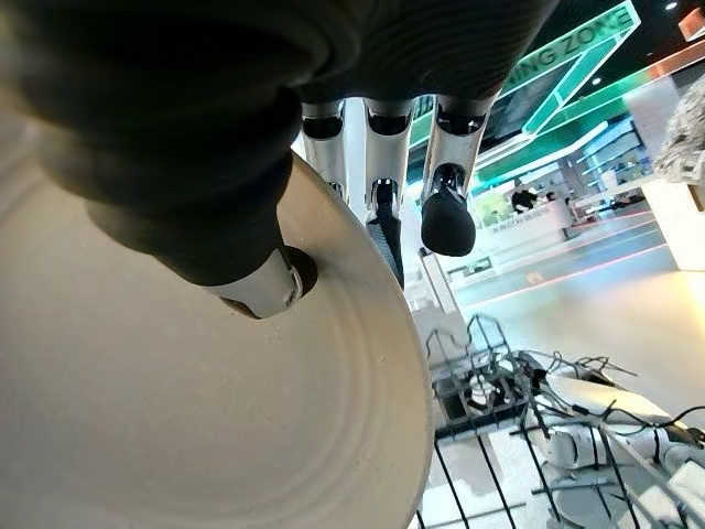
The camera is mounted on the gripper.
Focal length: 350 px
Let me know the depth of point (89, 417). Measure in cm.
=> 14.4 centimeters.
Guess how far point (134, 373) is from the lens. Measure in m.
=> 0.143 meters.
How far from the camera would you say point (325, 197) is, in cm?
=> 9.9 centimeters.
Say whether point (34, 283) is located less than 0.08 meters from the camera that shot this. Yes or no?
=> No.
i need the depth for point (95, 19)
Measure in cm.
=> 4.0 centimeters.
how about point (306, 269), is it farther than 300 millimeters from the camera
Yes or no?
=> No.
